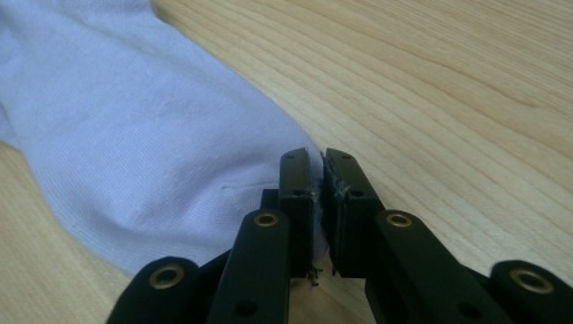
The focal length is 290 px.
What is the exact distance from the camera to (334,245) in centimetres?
7.9

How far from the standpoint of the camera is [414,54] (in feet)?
0.46

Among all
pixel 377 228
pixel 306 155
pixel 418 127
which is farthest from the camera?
pixel 418 127

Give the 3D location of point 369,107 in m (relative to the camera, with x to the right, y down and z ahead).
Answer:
(0.037, -0.025, 0.130)

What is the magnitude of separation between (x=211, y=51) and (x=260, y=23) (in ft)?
0.10

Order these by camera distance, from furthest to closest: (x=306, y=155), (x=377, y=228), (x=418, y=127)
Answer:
(x=418, y=127)
(x=306, y=155)
(x=377, y=228)

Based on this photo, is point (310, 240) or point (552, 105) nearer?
point (310, 240)

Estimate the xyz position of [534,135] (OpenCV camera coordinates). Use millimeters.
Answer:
(103, -11, 121)

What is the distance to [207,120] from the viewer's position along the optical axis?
0.10 meters

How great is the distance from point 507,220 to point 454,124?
0.04 m

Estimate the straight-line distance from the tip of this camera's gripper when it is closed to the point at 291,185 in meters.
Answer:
0.04

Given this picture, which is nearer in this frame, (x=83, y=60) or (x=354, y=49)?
(x=83, y=60)

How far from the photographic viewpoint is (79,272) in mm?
107

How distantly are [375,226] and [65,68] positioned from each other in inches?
4.50

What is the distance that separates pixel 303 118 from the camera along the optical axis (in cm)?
12.9

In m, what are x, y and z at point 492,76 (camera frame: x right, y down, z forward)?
(0.095, -0.040, 0.133)

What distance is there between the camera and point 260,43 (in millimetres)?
148

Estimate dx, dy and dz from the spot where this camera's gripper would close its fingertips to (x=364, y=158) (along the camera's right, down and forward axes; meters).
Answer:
(0.023, -0.010, 0.008)

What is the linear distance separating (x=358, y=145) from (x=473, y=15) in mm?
98

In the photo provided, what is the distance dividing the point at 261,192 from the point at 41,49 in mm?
96

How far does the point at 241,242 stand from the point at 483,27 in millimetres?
161

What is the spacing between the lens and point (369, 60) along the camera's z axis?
140mm

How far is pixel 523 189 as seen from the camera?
0.366 ft

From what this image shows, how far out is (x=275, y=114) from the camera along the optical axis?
0.10 meters

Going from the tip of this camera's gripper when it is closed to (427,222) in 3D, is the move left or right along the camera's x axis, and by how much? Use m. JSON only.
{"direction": "right", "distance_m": 0.044}

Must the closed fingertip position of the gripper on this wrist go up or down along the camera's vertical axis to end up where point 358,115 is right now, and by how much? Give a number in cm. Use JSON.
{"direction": "up", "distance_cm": 2.9}

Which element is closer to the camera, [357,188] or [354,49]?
[357,188]
